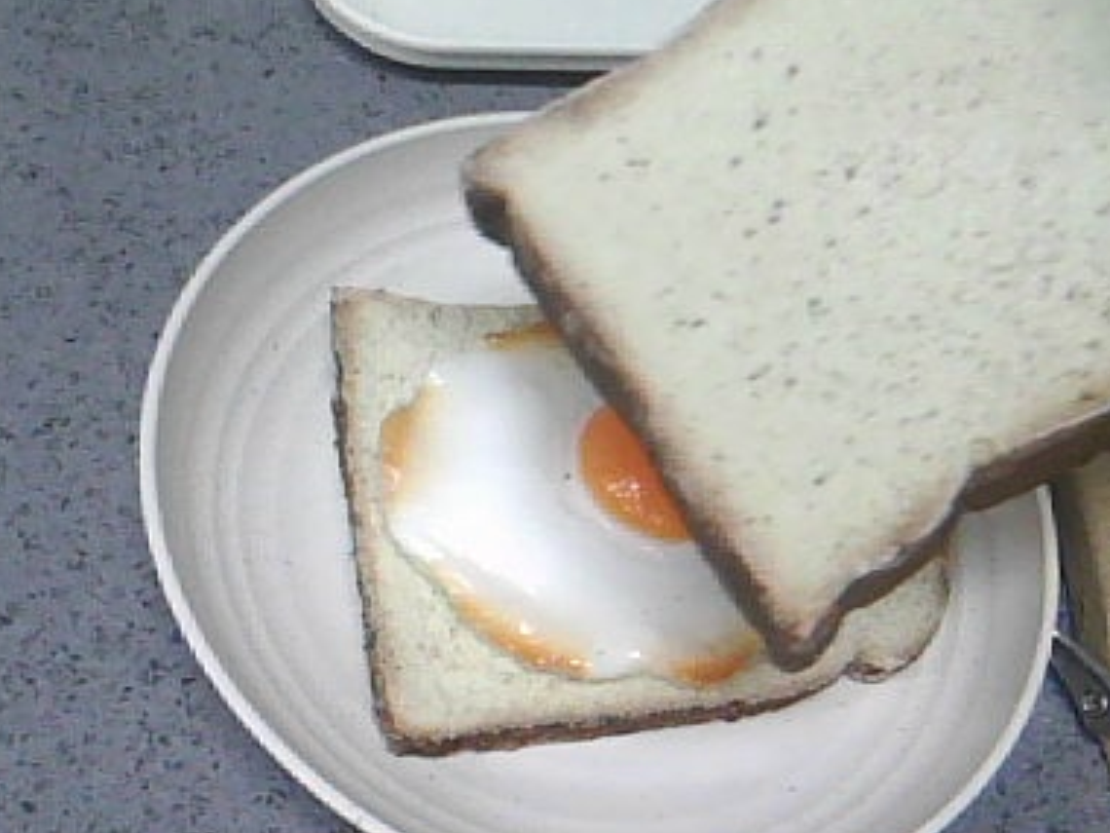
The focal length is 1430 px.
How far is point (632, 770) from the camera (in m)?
0.301
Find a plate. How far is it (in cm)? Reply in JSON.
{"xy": [766, 811], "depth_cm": 29.9}
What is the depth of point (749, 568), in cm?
22.1
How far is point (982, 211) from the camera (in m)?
0.233
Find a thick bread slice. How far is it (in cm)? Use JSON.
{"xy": [892, 246], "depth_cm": 23.2}
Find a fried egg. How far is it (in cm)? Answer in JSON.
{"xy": [533, 504], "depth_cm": 29.8}
